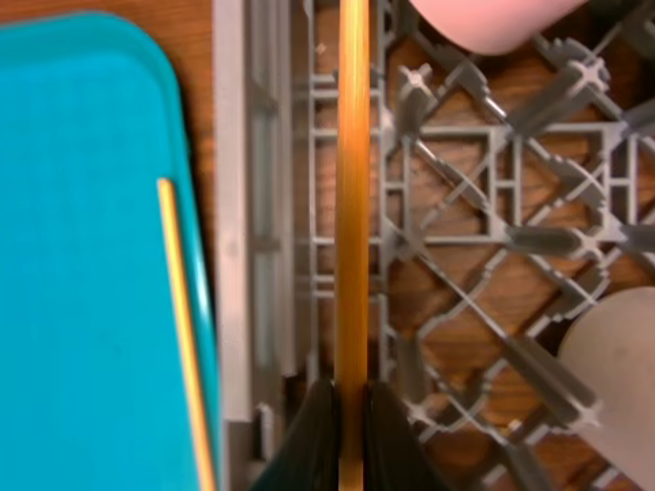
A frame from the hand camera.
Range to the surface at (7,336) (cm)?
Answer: around 25.9 centimeters
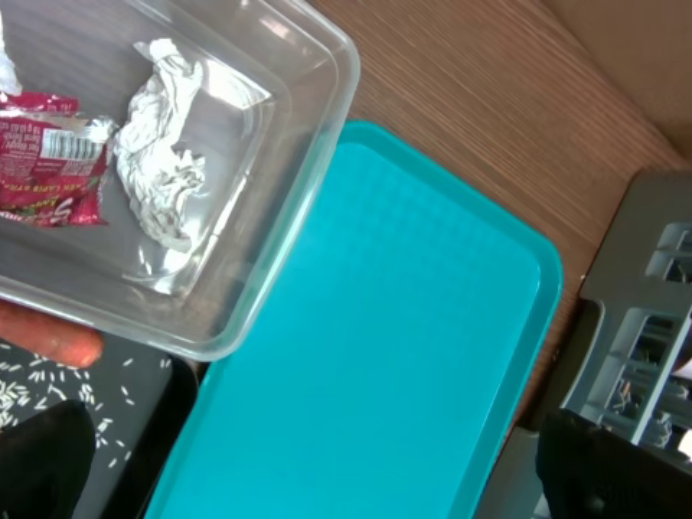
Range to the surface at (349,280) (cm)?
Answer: around 37.9 centimeters
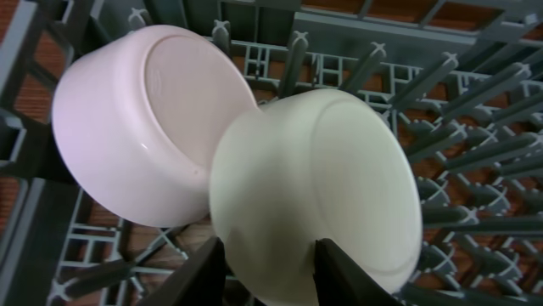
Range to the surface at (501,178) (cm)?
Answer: around 24.7 centimeters
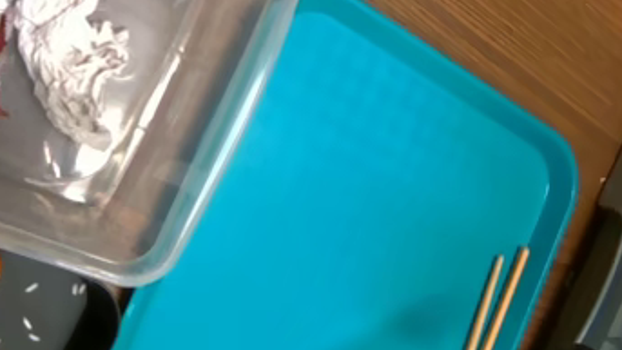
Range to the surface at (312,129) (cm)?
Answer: around 37.6 centimeters
